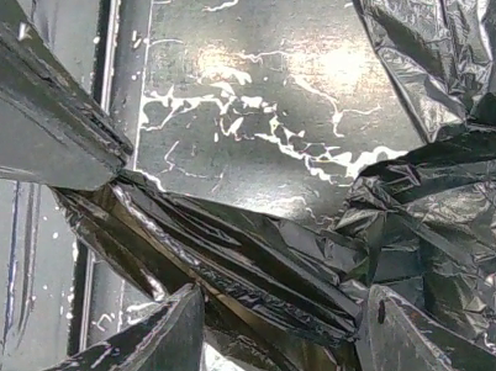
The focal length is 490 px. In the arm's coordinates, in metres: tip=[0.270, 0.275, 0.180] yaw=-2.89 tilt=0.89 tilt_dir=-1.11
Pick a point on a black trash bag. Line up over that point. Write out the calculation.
Black trash bag: pixel (443, 6)
Going straight down, the gripper lands at: (295, 296)
Error right in the picture ≈ 0.054 m
Error up in the picture ≈ 0.148 m
Picture right, in the arm's axes = (cos(yaw), sin(yaw)) = (cos(-2.89), sin(-2.89)) = (-0.969, -0.249)
Picture up, in the arm's axes = (-sin(yaw), cos(yaw)) = (0.249, -0.969)
Move = error right × picture right + error up × picture up = 0.054 × (-0.969, -0.249) + 0.148 × (0.249, -0.969) = (-0.015, -0.157) m
New position = tip + move = (0.270, 0.275) + (-0.015, -0.157) = (0.255, 0.118) m
Distance to move = √((-0.015)² + (-0.157)²) = 0.158 m
Lined up already (within 0.02 m)? 0.158 ≥ 0.02, so no
